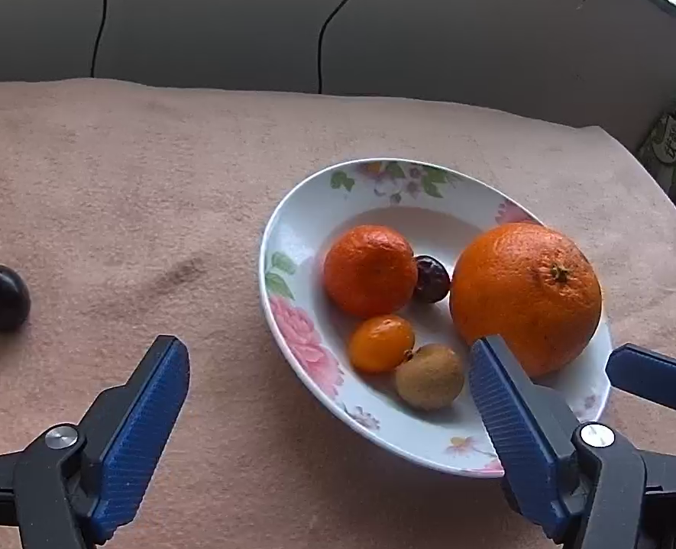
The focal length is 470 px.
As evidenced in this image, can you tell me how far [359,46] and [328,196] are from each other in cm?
30.4

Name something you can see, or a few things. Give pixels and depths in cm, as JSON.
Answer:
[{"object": "dark plum", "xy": [432, 278], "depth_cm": 22.0}, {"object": "small orange fruit", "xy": [381, 343], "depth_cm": 18.8}, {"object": "brown fruit", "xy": [431, 377], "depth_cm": 17.9}, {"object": "floral plate", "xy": [297, 238], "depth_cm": 21.2}, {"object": "pink cloth", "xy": [186, 200], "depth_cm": 24.1}]

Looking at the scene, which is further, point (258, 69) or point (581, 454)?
point (258, 69)

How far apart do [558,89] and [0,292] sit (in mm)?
687

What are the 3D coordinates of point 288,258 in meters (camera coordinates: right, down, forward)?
(-0.021, -0.007, 0.201)

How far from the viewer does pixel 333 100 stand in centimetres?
34.8

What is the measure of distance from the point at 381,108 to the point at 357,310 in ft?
0.709

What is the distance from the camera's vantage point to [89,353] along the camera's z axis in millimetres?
174

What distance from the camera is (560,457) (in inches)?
2.81

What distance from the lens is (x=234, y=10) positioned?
0.390 m

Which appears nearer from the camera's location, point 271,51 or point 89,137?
point 89,137

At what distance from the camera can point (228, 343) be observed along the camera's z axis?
19.7 cm

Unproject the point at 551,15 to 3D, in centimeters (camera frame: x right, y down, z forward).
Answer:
(27.6, -32.0, 48.6)

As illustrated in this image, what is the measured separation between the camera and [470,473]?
14.8 centimetres

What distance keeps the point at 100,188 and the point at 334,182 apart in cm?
12.7

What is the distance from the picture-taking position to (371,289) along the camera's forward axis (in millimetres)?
198

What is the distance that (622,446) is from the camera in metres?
0.071

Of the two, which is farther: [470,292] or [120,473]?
[470,292]
